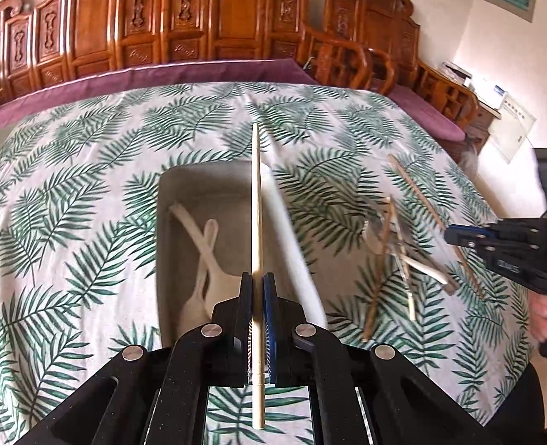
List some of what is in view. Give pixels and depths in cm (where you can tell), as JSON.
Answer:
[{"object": "grey tray", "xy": [172, 192], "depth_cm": 26.4}, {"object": "leaf-print cloth", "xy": [52, 226], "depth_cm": 23.4}, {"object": "purple cloth", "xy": [134, 79], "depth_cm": 76.7}, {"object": "pale wooden chopstick", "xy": [256, 201]}]

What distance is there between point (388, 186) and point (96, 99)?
2.121ft

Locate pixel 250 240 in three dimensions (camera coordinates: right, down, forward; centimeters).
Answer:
(-2.4, 1.9, 27.5)

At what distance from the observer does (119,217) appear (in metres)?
0.264

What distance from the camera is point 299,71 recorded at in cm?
98.7

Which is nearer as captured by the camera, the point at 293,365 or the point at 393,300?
the point at 293,365

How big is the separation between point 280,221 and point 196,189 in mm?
107

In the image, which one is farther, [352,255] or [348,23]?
[348,23]

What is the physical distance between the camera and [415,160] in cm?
46.9

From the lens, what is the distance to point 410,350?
0.223m

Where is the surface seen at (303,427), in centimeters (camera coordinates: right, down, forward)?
(2.9, 17.6, 16.5)

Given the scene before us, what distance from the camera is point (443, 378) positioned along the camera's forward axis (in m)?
0.201

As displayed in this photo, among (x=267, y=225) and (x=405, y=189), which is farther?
(x=405, y=189)

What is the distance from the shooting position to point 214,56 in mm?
984

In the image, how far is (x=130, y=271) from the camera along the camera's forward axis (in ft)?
0.746

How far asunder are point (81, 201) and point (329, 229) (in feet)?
1.068

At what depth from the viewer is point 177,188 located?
26.9cm

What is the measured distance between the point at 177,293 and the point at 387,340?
0.711ft
